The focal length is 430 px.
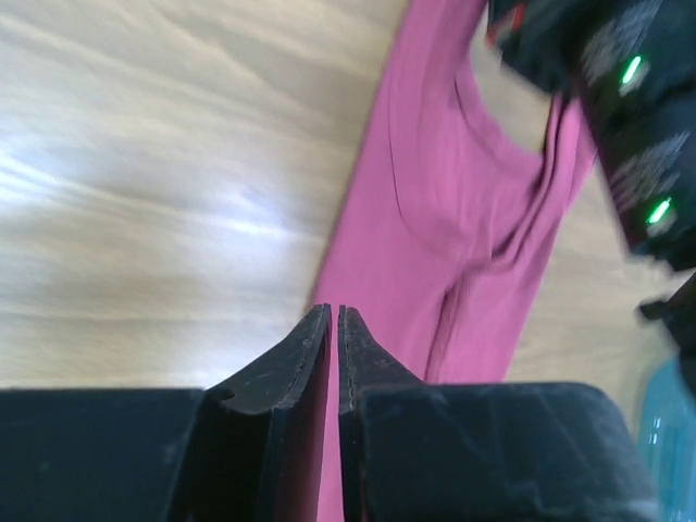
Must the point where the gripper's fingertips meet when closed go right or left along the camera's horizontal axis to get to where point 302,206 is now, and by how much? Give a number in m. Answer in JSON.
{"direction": "left", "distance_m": 0.021}

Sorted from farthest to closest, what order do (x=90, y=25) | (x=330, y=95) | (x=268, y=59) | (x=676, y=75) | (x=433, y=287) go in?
(x=433, y=287) → (x=330, y=95) → (x=268, y=59) → (x=90, y=25) → (x=676, y=75)

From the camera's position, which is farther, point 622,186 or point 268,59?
point 268,59

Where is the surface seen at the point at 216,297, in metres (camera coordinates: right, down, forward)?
(-0.069, 0.016, 0.219)

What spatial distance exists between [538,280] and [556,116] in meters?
0.136

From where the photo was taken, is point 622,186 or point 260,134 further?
point 260,134

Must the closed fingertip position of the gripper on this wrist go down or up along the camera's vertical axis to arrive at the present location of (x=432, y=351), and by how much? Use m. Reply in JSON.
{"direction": "down", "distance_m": 0.044}

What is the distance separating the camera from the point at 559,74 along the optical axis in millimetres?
216

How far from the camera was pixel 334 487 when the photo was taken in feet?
0.218

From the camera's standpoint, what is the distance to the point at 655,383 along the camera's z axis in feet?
1.619

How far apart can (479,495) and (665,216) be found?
173 millimetres

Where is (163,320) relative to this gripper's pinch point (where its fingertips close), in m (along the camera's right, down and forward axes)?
(-0.086, 0.010, 0.057)

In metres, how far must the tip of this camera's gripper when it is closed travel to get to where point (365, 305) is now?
0.120

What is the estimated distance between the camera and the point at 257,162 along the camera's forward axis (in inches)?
8.79

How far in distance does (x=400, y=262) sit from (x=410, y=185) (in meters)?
0.051

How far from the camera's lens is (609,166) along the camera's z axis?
17.7cm

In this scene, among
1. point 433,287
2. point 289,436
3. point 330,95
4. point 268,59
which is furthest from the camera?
point 433,287

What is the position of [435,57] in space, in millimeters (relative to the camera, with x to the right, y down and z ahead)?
(56, -138, 278)

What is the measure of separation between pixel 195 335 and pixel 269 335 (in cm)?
4.0

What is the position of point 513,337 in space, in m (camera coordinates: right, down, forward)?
(0.135, 0.058, 0.352)

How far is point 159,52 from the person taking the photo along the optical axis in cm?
19.3

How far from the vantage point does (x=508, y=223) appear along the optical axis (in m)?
0.335

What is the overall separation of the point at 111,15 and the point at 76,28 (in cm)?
1.6

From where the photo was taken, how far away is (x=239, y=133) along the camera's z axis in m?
0.217

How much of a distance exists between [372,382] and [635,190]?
0.147 m

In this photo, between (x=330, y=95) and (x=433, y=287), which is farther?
(x=433, y=287)

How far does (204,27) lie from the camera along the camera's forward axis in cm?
20.3
